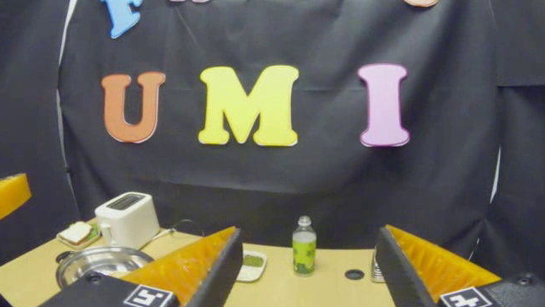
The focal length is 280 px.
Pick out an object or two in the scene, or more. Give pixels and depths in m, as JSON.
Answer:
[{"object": "white toaster", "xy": [128, 218], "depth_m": 0.747}, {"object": "small bottle", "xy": [304, 246], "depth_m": 0.650}, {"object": "pot", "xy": [100, 261], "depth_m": 0.583}]

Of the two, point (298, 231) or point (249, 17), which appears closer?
point (298, 231)

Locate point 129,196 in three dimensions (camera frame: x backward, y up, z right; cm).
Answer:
(-86.1, -18.0, -51.0)

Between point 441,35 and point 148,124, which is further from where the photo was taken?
point 148,124

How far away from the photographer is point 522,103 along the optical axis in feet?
1.883

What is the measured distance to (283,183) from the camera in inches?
36.48

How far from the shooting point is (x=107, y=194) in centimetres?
102.1

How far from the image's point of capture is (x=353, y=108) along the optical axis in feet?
2.733

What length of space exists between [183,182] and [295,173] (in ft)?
1.372

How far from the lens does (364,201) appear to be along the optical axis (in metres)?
0.884

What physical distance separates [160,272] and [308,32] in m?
0.903

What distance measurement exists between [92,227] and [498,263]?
1460 mm

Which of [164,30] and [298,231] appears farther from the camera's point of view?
[164,30]

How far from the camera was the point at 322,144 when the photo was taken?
0.877 metres

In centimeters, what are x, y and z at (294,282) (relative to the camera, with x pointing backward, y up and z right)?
(-66.0, -39.7, 4.6)

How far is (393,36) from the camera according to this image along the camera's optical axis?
2.483 feet

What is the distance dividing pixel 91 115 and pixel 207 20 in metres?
0.637

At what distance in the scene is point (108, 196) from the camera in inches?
40.36
